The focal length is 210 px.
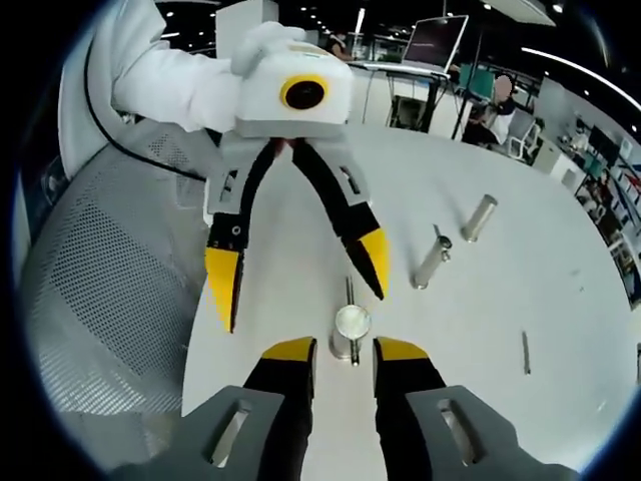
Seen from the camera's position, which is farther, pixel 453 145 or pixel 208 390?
pixel 453 145

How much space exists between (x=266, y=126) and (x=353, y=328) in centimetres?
13.1

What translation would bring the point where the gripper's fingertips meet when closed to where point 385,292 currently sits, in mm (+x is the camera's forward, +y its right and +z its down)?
(17, 32, -30)

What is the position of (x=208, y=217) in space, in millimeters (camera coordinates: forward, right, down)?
(112, -75, -17)

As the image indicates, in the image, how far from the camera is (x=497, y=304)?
17.7 cm

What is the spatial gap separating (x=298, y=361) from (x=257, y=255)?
14.9 cm

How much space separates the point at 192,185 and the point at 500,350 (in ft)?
1.294

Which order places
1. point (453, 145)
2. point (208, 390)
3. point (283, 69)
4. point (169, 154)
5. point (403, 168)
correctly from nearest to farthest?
point (283, 69)
point (208, 390)
point (169, 154)
point (403, 168)
point (453, 145)

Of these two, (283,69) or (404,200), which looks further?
(404,200)

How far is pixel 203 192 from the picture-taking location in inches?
9.21

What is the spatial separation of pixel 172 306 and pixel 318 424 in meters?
0.194

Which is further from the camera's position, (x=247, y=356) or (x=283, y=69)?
(x=247, y=356)

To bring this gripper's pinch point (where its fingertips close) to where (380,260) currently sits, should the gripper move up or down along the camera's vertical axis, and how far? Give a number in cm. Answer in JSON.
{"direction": "up", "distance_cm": 5.2}

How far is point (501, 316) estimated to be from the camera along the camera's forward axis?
0.167m

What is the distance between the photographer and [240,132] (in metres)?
0.117

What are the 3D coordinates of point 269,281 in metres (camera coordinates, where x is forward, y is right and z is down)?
(0.193, -0.059, 0.033)

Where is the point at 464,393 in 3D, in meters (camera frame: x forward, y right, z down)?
(0.050, 0.045, 0.051)

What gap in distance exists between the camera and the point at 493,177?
1.176 ft

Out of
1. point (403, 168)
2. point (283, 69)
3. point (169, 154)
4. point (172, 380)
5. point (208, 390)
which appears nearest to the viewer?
point (283, 69)

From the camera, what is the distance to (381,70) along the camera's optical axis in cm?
41.2

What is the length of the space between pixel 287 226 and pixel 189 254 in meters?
0.127

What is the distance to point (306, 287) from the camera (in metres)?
0.191

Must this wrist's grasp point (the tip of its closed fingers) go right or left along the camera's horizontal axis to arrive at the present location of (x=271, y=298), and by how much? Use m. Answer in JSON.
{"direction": "left", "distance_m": 0.059}

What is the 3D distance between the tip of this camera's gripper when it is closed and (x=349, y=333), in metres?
0.030

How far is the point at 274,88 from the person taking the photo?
92 mm

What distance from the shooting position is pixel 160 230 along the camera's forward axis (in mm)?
185

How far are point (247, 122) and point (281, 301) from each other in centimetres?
14.5
